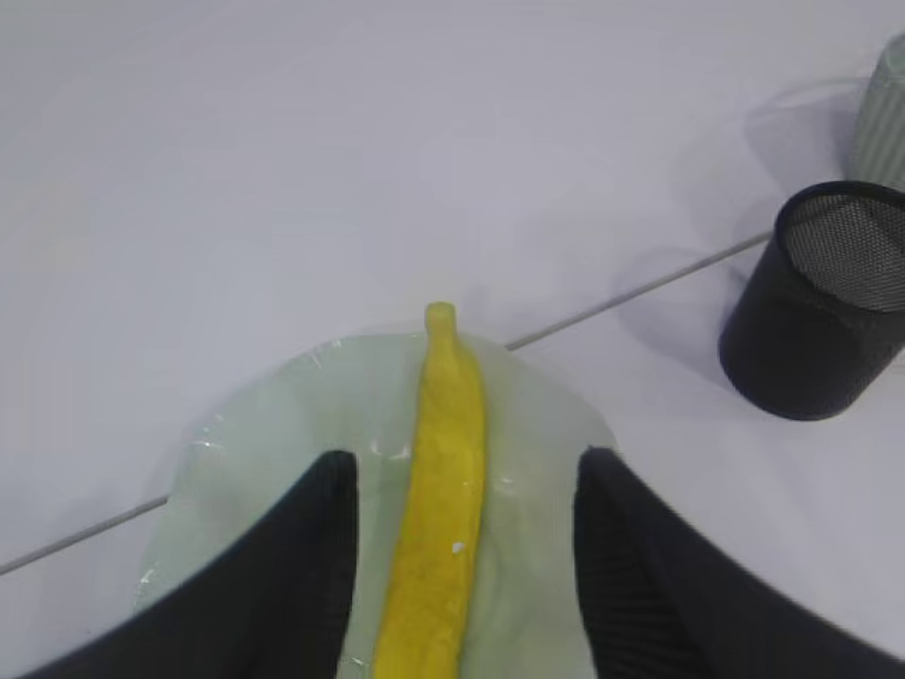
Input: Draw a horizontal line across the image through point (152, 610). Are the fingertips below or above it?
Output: above
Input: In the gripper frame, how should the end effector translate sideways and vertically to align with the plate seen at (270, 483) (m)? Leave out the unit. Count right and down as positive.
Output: -0.095, 0.131
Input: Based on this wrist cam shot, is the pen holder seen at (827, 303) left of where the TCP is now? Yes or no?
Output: no
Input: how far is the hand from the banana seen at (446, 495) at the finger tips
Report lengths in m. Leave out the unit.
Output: 0.206
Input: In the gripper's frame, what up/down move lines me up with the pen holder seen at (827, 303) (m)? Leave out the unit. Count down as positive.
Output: 0.033
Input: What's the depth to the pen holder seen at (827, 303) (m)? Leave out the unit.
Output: 0.308
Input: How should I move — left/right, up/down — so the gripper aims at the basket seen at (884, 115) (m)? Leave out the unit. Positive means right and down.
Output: 0.247, -0.035
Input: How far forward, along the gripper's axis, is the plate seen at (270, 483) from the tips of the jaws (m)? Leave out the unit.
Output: 0.195
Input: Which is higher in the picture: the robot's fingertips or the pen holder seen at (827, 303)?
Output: the pen holder seen at (827, 303)
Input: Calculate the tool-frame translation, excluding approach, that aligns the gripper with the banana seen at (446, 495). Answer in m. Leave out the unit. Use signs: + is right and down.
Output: -0.007, 0.119
